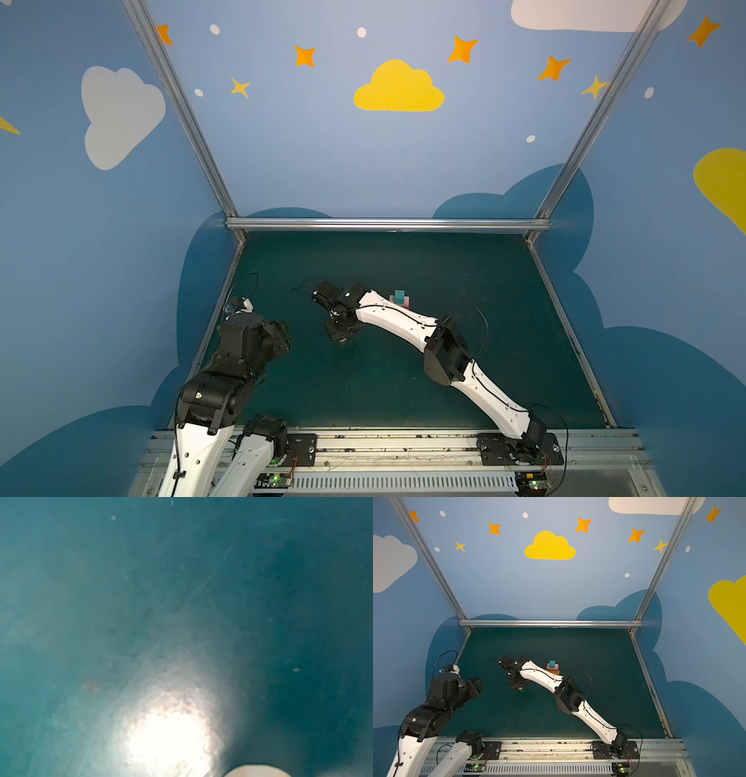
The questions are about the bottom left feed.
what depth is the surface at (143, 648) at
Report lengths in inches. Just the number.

4.2

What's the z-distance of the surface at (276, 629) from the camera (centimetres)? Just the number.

9.5

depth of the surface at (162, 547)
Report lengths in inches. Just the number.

3.9

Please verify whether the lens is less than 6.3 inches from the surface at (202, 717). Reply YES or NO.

YES

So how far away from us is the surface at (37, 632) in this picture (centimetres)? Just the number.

11.6

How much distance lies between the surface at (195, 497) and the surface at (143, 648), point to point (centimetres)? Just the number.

4.2

